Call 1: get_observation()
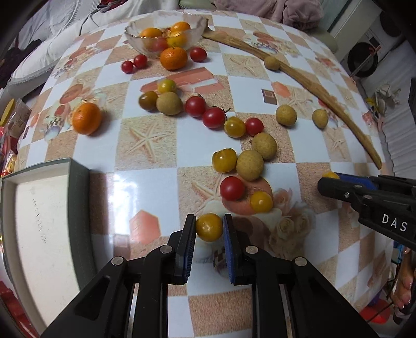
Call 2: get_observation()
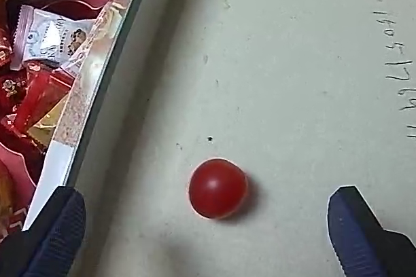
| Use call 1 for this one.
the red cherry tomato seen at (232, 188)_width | 24 mm. |
